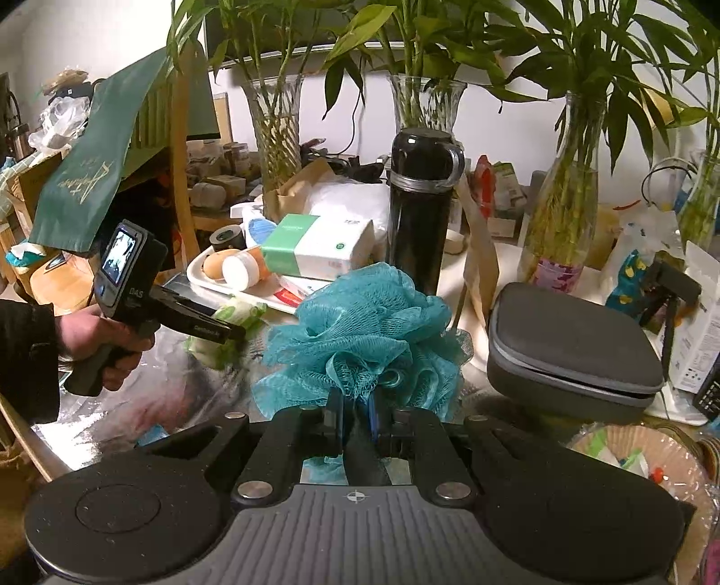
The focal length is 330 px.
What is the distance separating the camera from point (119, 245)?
0.868ft

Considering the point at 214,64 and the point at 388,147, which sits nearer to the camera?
the point at 214,64

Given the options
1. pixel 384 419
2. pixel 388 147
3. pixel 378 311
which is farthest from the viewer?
pixel 388 147

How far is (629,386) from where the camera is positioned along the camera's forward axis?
238 millimetres

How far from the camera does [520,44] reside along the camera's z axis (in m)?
0.255

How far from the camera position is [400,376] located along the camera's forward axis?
0.406 ft

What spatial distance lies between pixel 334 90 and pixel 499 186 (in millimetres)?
430

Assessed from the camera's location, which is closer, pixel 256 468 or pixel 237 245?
pixel 256 468

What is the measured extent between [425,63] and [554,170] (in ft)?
0.745

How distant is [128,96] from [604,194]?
127.9 centimetres

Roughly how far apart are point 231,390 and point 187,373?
7.0 cm

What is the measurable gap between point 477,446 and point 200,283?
0.505 m

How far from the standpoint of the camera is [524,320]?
32.5 cm

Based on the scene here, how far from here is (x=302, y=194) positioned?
0.542 metres

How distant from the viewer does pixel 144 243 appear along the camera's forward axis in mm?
246

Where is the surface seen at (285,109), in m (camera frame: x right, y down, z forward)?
(-0.115, -0.333, 0.471)

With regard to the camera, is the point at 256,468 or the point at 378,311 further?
the point at 378,311

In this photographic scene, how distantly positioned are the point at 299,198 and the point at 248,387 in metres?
0.322

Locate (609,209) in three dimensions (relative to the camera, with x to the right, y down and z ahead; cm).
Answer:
(50.7, -21.0, 51.5)

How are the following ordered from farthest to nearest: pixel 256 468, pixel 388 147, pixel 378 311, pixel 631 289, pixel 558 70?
1. pixel 388 147
2. pixel 631 289
3. pixel 558 70
4. pixel 378 311
5. pixel 256 468

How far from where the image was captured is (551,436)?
303 millimetres

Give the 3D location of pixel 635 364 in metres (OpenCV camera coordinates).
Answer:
(0.285, 0.052, 0.255)

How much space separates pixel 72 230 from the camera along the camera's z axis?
550 mm
